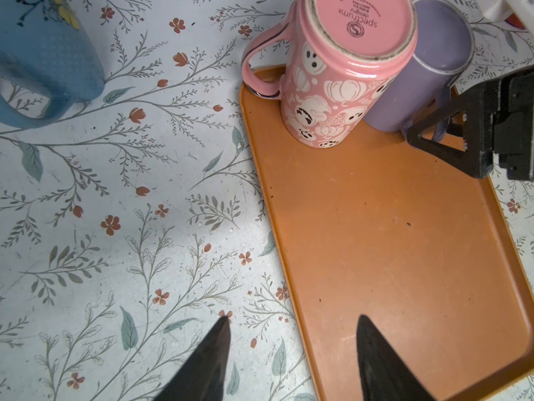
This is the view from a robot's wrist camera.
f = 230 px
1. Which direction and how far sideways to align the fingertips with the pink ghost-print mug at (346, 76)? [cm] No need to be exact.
Right 4 cm
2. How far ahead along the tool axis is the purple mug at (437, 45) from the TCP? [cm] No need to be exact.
Roughly 17 cm
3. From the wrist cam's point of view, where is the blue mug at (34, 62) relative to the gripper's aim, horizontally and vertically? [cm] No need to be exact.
Left 19 cm and up 10 cm
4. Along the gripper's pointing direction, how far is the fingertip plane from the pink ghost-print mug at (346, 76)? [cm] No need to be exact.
Roughly 10 cm
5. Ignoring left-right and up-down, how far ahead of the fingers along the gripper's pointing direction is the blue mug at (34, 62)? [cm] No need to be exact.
Roughly 13 cm
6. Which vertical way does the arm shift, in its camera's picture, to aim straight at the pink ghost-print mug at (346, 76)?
Up
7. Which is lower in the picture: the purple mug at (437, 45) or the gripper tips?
The gripper tips
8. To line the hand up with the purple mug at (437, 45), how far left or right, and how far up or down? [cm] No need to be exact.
Right 13 cm and up 11 cm
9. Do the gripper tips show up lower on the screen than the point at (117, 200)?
Yes
